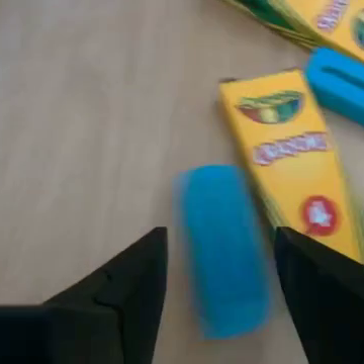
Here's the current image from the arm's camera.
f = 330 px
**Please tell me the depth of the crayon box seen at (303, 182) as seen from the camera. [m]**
0.121 m

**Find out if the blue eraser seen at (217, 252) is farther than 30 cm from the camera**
no

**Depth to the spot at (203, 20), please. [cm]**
15.7 cm

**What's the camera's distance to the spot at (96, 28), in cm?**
15.1 cm

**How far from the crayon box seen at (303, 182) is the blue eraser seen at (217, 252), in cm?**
4.2 cm

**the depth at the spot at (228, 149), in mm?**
136 mm

